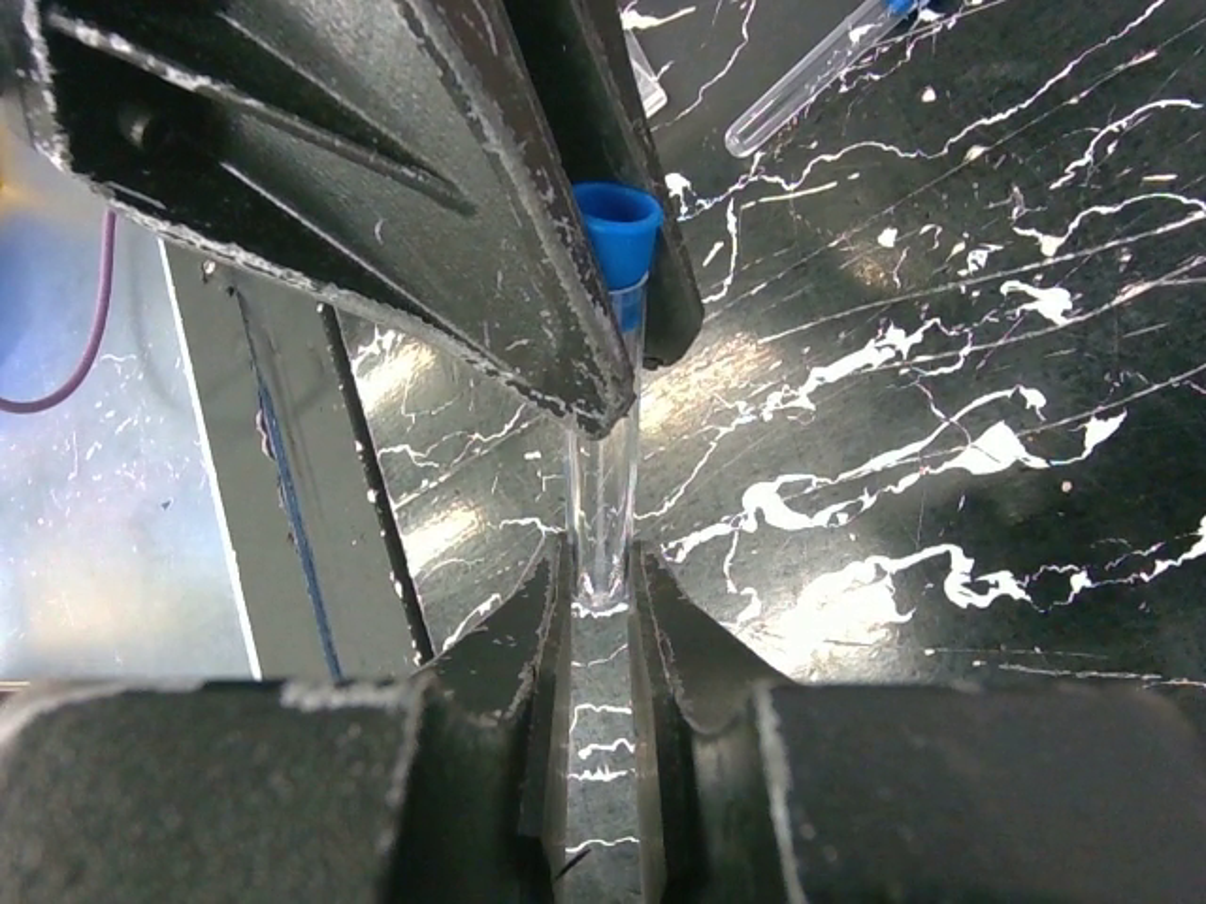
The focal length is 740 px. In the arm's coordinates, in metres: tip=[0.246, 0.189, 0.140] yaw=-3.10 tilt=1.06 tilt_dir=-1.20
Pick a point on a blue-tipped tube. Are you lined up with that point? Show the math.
Blue-tipped tube: at (622, 217)
Going straight down, the gripper lands at: (601, 556)
Error right in the picture ≈ 0.030 m
Error up in the picture ≈ 0.048 m
Picture right, in the arm's axes = (cos(yaw), sin(yaw)) = (cos(-3.10), sin(-3.10)) = (-0.999, -0.042)
Picture up, in the arm's axes = (-sin(yaw), cos(yaw)) = (0.042, -0.999)
Move = error right × picture right + error up × picture up = 0.030 × (-0.999, -0.042) + 0.048 × (0.042, -0.999) = (-0.028, -0.049) m
New position = tip + move = (0.246, 0.189) + (-0.028, -0.049) = (0.218, 0.140) m
Length of the move = √((-0.028)² + (-0.049)²) = 0.056 m
Lined up (within 0.02 m)? 0.056 ≥ 0.02, so no
